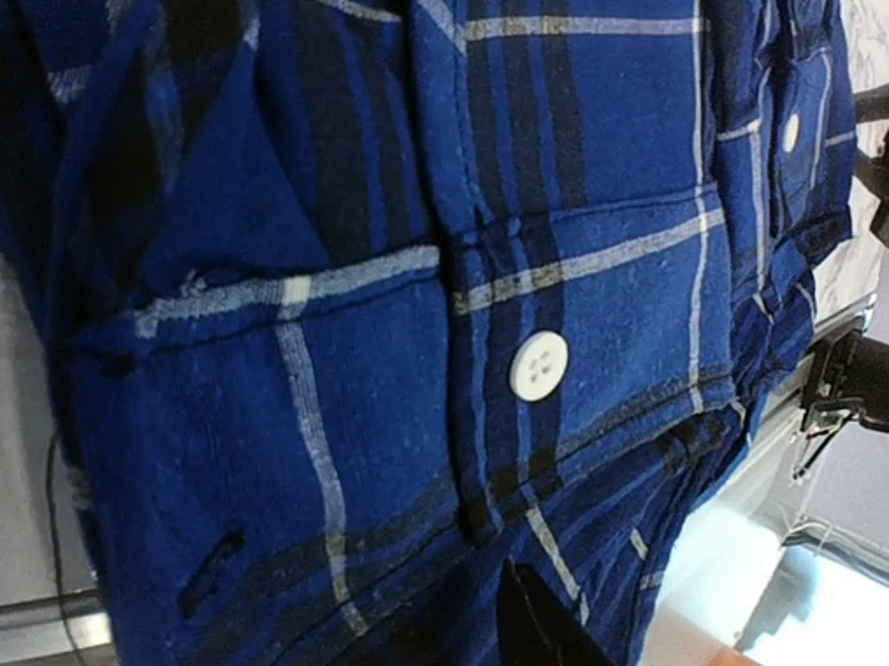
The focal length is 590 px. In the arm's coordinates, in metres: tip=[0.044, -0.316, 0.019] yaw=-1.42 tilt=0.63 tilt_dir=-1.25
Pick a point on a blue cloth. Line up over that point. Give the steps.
Blue cloth: at (508, 171)
Where the gripper would land: (383, 596)
Gap right in the image ≈ 0.025 m
Gap up in the image ≈ 0.068 m
Image right, in the arm's axes = (cos(yaw), sin(yaw)) = (cos(-1.42), sin(-1.42)) = (0.150, -0.989)
Image up, in the arm's axes = (-sin(yaw), cos(yaw)) = (0.989, 0.150)
Move = gap right · image right + gap up · image up = 0.025 · (0.150, -0.989) + 0.068 · (0.989, 0.150) = (0.071, -0.015) m
New position = tip + move = (0.044, -0.316) + (0.071, -0.015) = (0.115, -0.331) m
Distance to move = √(0.071² + (-0.015)²) = 0.073 m
Lined up before moving (within 0.02 m)? 0.073 ≥ 0.02, so no
